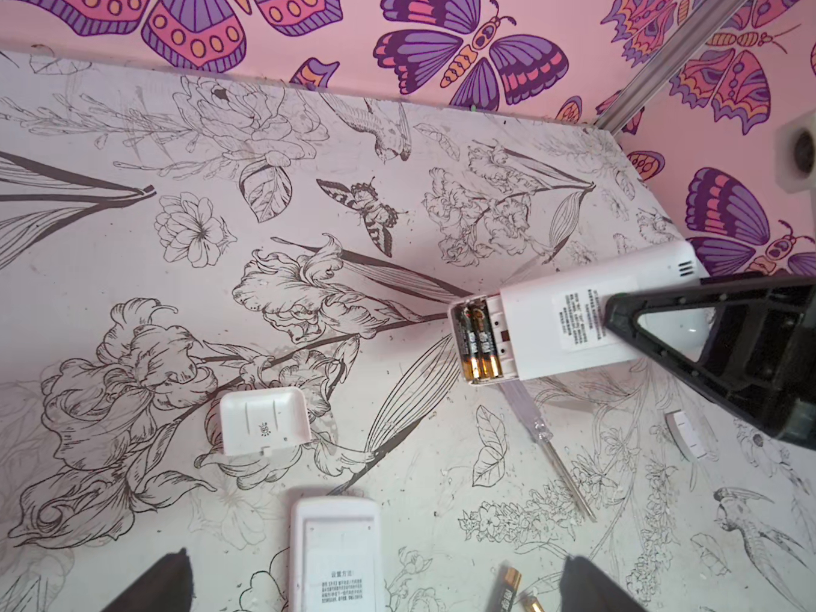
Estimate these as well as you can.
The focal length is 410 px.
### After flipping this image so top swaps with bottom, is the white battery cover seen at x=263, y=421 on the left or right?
left

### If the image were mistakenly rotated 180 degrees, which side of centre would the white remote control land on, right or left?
left

